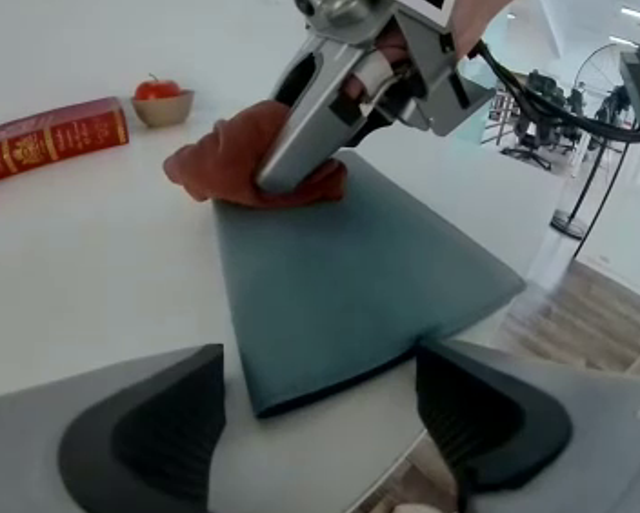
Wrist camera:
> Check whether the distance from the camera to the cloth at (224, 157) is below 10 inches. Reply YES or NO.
YES
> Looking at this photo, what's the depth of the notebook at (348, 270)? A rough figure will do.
about 5 inches
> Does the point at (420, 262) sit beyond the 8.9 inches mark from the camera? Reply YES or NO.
NO
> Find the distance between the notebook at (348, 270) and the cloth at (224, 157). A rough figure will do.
about 4 inches
